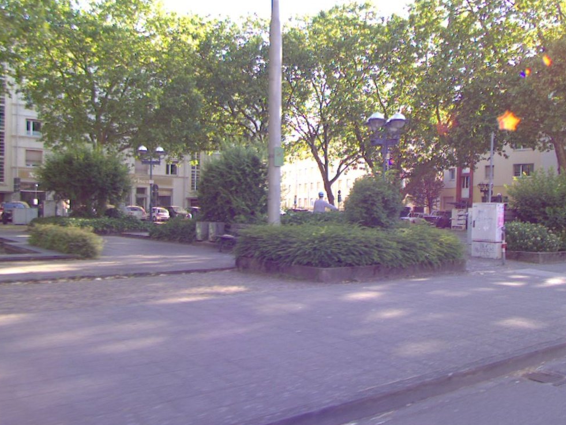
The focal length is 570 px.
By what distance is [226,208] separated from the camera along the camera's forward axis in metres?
18.8

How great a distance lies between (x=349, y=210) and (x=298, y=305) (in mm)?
5930

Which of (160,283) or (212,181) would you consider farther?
(212,181)

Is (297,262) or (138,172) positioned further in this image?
(138,172)

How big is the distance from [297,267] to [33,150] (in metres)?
53.3

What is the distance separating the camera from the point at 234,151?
737 inches

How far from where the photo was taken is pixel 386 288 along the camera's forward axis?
9.51m

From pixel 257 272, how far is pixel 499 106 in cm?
2874

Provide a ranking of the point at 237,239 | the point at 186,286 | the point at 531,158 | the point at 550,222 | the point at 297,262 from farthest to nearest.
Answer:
1. the point at 531,158
2. the point at 550,222
3. the point at 237,239
4. the point at 297,262
5. the point at 186,286

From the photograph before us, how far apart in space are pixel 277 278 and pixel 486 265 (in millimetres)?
6076

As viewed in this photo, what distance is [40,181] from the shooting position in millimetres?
25223

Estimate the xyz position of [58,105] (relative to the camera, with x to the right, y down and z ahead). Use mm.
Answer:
(-17132, -7808, 44000)

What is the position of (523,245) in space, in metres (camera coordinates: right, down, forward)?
(6.83, 0.90, 16.21)

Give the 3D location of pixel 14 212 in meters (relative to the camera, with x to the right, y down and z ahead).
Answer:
(-17.36, -0.02, 37.24)

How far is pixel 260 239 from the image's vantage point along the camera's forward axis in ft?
39.4

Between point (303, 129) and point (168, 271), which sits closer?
point (168, 271)

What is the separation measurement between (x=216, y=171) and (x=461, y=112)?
916 inches

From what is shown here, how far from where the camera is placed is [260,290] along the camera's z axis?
8887 mm

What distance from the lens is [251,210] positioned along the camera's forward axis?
18522 millimetres

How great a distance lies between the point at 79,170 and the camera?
24.4 meters

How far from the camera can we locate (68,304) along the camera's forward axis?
7434 mm

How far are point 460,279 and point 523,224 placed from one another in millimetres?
6358

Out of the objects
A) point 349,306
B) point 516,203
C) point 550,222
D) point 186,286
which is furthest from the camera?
point 516,203
